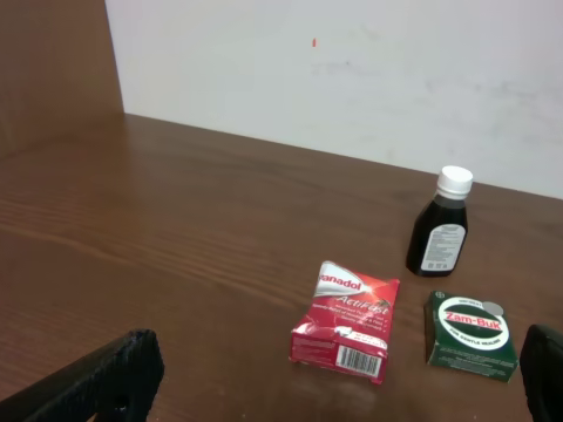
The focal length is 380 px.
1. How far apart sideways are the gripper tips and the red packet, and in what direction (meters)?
right: 0.008 m
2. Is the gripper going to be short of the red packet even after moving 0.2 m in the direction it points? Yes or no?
no
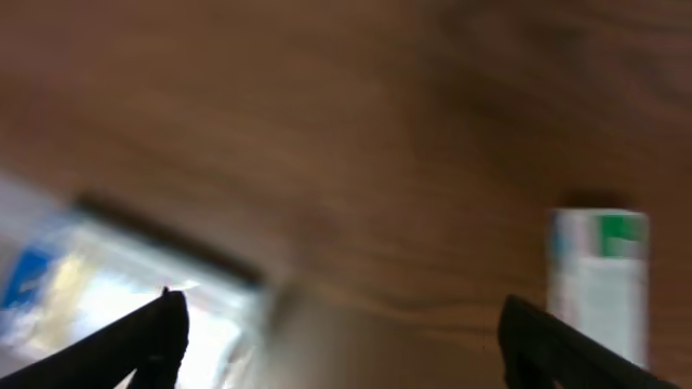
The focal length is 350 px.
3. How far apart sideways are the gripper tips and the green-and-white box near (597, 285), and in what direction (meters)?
right: 0.193 m
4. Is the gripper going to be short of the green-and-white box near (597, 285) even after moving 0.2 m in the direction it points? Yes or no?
no
